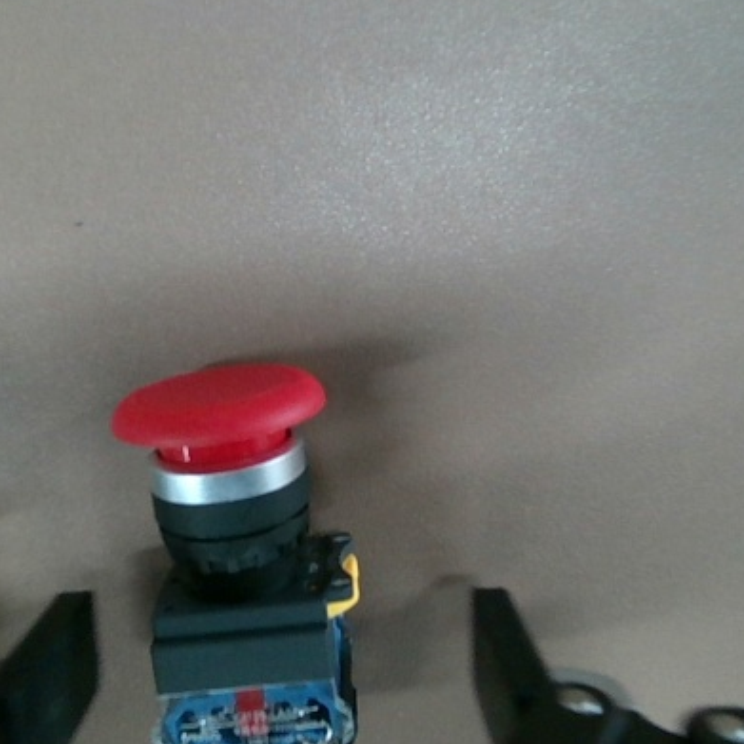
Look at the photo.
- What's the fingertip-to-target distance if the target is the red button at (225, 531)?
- 1.7 inches
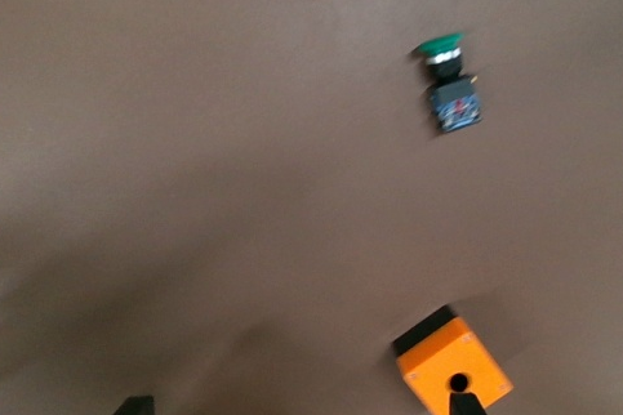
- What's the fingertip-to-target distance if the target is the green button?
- 13.1 inches
